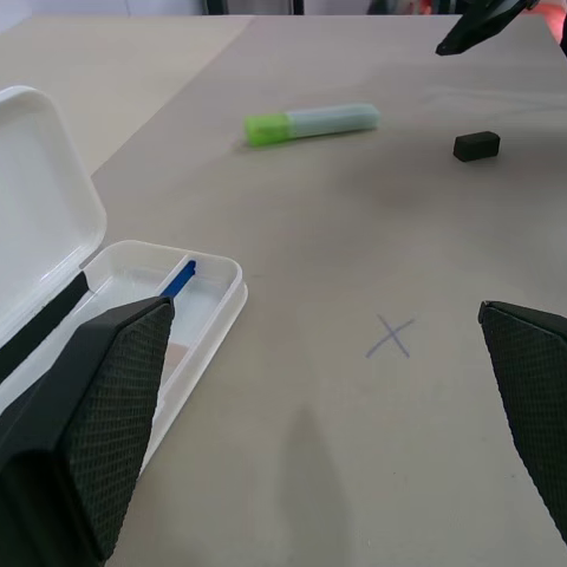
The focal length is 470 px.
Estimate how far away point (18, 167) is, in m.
0.204
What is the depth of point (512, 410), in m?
0.089
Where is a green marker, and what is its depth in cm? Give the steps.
Position in the image: (266, 129)
Edge pixels: (246, 132), (378, 113)
Size in pixels = √((378 − 246)² + (132 − 113)²) = 133 px
True size ≈ 11.2 cm
Depth = focal length × true size ÷ size in pixels = 470 × 11.2 ÷ 133 = 39.6 cm
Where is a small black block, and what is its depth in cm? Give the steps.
Position in the image: (474, 147)
Edge pixels: (454, 150), (498, 142)
Size in pixels = √((498 − 454)² + (150 − 142)²) = 45 px
True size ≈ 3.5 cm
Depth = focal length × true size ÷ size in pixels = 470 × 3.5 ÷ 45 = 36.6 cm
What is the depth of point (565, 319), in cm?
8.1
